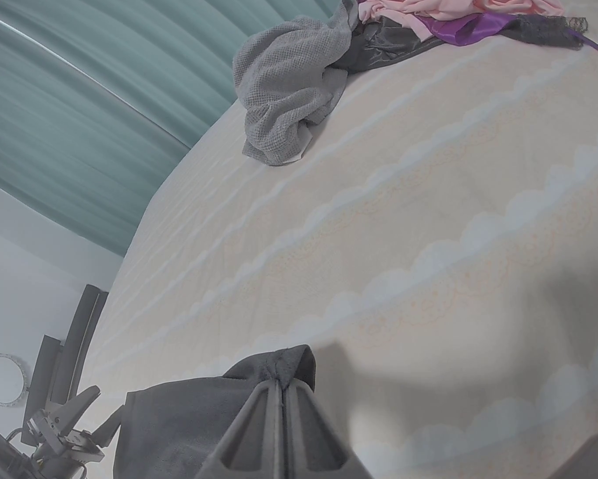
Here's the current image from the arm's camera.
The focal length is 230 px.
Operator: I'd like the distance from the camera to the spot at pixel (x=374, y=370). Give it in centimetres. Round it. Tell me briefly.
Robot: The estimated depth of the spot at pixel (x=374, y=370) from the camera is 9 centimetres.
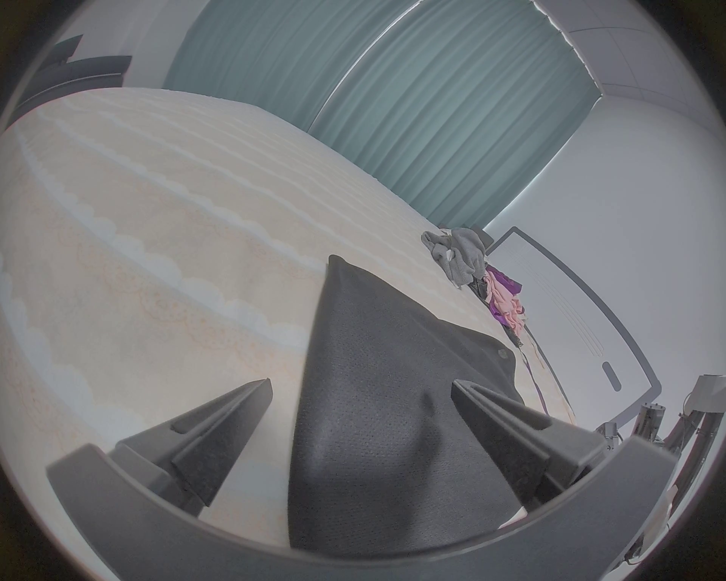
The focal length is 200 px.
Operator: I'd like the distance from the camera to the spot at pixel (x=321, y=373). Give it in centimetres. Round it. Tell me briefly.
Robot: The estimated depth of the spot at pixel (x=321, y=373) from the camera is 9 centimetres.
